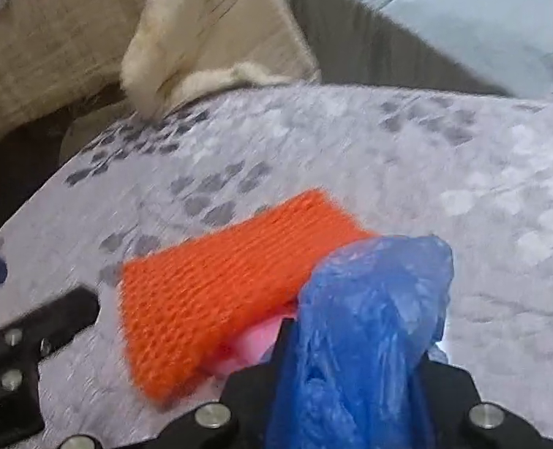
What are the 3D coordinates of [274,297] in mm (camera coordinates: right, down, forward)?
(-1, 35, 212)

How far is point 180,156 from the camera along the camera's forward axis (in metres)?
0.404

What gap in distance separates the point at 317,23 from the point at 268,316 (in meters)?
1.518

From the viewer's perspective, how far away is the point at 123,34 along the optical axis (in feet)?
1.693

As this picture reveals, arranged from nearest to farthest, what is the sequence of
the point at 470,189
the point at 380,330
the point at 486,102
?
1. the point at 380,330
2. the point at 470,189
3. the point at 486,102

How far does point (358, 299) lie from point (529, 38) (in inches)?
24.89

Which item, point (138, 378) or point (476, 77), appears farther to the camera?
point (476, 77)

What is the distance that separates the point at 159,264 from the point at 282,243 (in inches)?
3.02

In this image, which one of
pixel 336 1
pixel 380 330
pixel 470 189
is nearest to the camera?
pixel 380 330

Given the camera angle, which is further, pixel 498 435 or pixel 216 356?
pixel 216 356

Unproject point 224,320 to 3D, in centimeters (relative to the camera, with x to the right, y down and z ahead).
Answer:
(-2.5, 4.5, 20.7)

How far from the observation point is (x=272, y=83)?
0.471 meters

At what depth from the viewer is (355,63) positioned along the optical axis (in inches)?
46.09

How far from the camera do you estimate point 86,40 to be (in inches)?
19.96

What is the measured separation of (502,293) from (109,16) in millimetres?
531

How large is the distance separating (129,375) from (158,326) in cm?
4.3

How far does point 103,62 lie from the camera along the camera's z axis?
1.742 ft

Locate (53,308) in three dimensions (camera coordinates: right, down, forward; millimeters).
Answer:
(-86, 31, 153)

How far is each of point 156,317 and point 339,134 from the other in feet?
0.725

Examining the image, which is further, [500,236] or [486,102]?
[486,102]

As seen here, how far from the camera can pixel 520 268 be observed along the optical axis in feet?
0.719

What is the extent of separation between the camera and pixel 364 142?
35.0 centimetres

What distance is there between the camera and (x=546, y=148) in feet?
0.953
